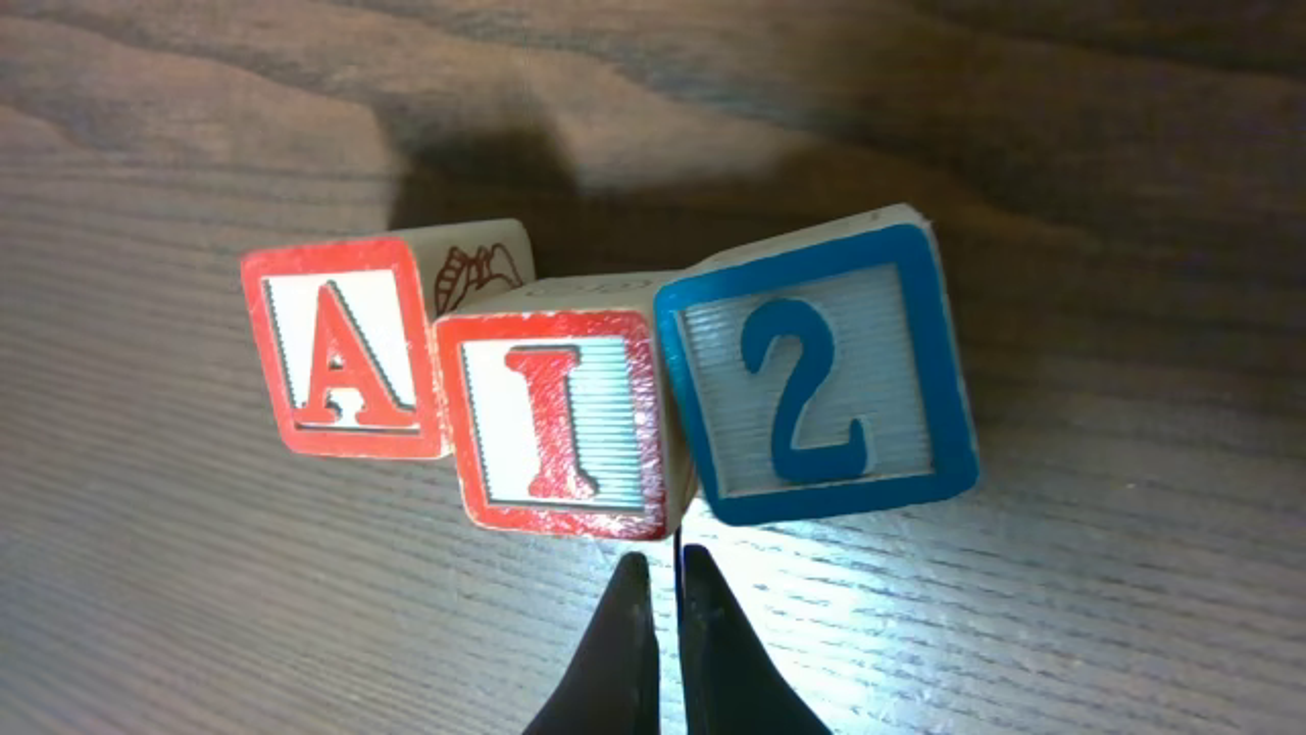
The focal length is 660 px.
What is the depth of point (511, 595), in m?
0.131
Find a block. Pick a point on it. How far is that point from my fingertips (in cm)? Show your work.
Where the fingertips would meet: at (644, 608), depth ≈ 9.5 cm
Block: at (805, 325), depth ≈ 6.9 cm
Forward = object depth − fingertip depth = 6.9 − 9.5 = -2.6 cm
Right of the fingertips ≈ 1.7 cm
Down from the fingertips ≈ -3.9 cm
Distance = √(forward² + right² + down²) = √((-2.6)² + 1.7² + (-3.9)²) = 5.0 cm
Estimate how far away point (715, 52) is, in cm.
9.3
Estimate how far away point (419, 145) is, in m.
0.111
